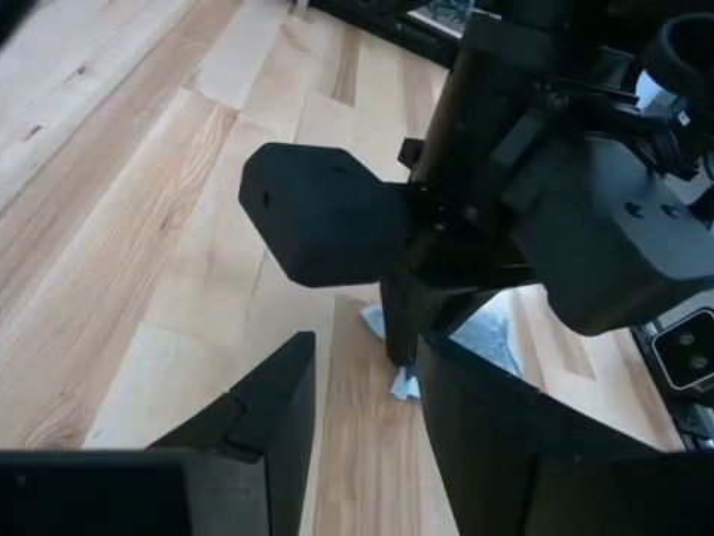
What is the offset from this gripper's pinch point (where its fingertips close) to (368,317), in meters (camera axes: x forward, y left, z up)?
(0.150, -0.003, -0.007)

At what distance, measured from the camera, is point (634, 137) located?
164mm

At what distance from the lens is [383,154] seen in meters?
0.395

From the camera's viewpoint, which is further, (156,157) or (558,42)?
(156,157)

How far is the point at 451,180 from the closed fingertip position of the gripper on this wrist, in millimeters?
90

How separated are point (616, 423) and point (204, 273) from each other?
0.251 m

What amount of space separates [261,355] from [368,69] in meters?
0.382

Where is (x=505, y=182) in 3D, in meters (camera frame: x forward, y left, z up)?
(0.163, -0.049, 0.028)

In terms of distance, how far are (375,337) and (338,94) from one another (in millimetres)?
267

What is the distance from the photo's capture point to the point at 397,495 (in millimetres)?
200

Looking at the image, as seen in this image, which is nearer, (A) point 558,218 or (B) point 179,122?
(A) point 558,218

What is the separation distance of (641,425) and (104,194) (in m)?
0.335

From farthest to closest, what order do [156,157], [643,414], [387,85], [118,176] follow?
[387,85] > [643,414] > [156,157] > [118,176]

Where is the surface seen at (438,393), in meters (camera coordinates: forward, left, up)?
(0.093, -0.015, -0.024)

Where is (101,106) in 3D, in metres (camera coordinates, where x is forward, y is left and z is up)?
(0.286, 0.157, 0.100)

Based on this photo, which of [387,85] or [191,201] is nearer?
[191,201]

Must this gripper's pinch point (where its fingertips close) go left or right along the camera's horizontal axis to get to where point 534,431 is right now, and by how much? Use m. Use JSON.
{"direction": "right", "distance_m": 0.020}

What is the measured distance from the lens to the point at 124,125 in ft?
0.930

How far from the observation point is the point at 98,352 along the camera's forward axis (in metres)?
0.185

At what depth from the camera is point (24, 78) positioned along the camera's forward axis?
27.4cm

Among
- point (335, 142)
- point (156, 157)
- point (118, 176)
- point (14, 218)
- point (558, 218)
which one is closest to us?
point (558, 218)

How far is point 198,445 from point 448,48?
649 millimetres

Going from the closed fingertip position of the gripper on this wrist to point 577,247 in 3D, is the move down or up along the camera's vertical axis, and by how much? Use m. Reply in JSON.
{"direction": "up", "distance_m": 0.026}

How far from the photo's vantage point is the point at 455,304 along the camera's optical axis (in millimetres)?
213

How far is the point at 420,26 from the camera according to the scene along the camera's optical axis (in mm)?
614

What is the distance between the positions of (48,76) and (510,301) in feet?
1.077

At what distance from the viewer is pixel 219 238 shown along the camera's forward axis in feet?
0.834
